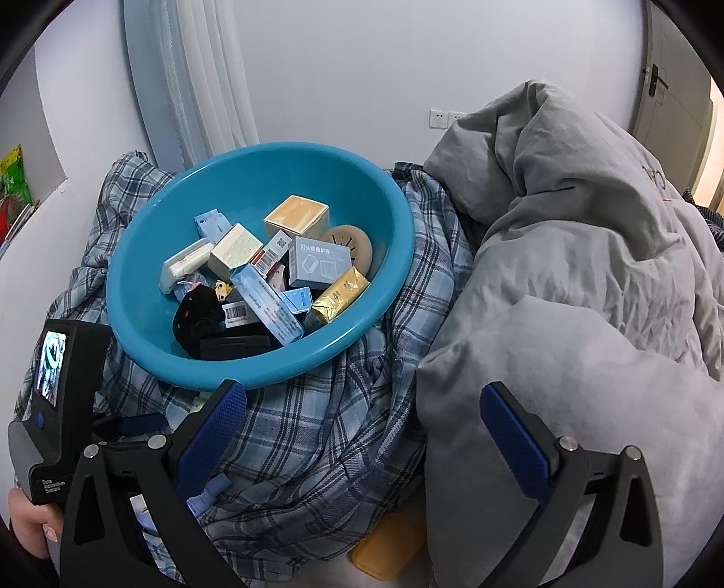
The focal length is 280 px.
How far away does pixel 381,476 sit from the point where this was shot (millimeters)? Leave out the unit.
175
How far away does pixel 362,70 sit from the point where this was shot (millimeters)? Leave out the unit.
865
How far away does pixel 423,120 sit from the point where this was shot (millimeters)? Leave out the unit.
1051
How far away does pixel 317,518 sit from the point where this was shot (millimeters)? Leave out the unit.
147
